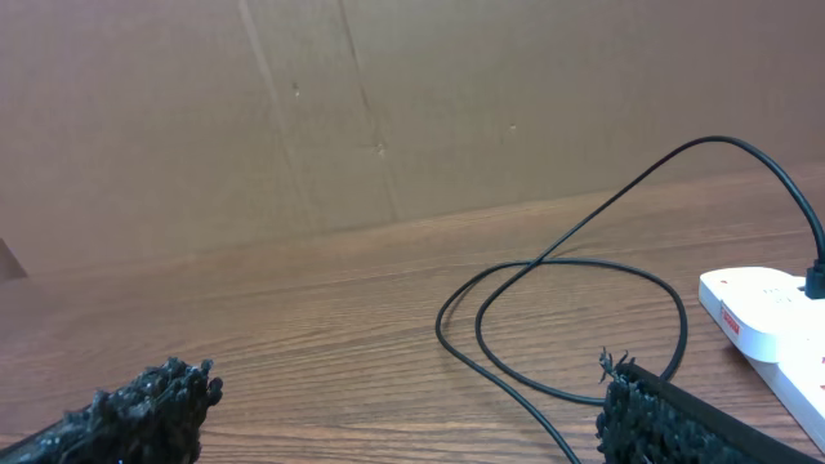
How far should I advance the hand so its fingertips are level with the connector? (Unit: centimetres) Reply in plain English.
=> I'd say 14.4 cm.
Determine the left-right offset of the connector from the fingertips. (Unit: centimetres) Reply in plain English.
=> 24.2 cm right, roughly.
